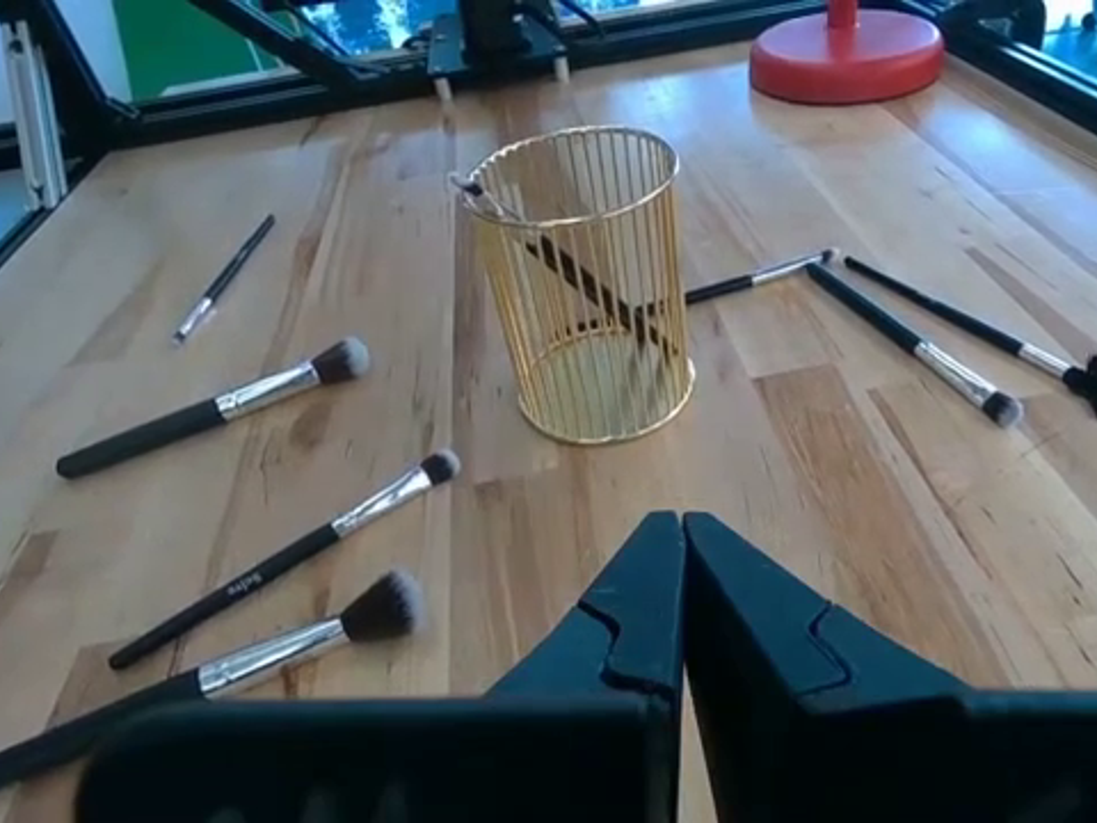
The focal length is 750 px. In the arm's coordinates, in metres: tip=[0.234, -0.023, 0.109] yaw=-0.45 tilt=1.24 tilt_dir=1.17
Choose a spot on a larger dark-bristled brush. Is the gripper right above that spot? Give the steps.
Larger dark-bristled brush: at (343, 362)
Where the gripper would land: below the picture
Offset right in the picture ≈ -0.161 m
Offset up in the picture ≈ 0.222 m
Picture right, in the arm's axes = (cos(yaw), sin(yaw)) = (cos(-0.45), sin(-0.45)) = (0.900, -0.435)
Picture up, in the arm's axes = (-sin(yaw), cos(yaw)) = (0.435, 0.900)
Move = offset right × picture right + offset up × picture up = -0.161 × (0.900, -0.435) + 0.222 × (0.435, 0.900) = (-0.048, 0.270) m
Target = tip + move = (0.234, -0.023) + (-0.048, 0.270) = (0.186, 0.247) m
Length of the move = √((-0.048)² + 0.270²) = 0.274 m
Lined up (within 0.02 m)? 0.274 ≥ 0.02, so no
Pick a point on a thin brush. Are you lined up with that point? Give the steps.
Thin brush: at (435, 469)
Where the gripper would land: below the picture
Offset right in the picture ≈ -0.102 m
Offset up in the picture ≈ 0.147 m
Picture right, in the arm's axes = (cos(yaw), sin(yaw)) = (cos(-0.45), sin(-0.45)) = (0.900, -0.435)
Picture up, in the arm's axes = (-sin(yaw), cos(yaw)) = (0.435, 0.900)
Move = offset right × picture right + offset up × picture up = -0.102 × (0.900, -0.435) + 0.147 × (0.435, 0.900) = (-0.028, 0.177) m
Target = tip + move = (0.234, -0.023) + (-0.028, 0.177) = (0.206, 0.154) m
Length of the move = √((-0.028)² + 0.177²) = 0.179 m
Lined up (within 0.02 m)? 0.179 ≥ 0.02, so no
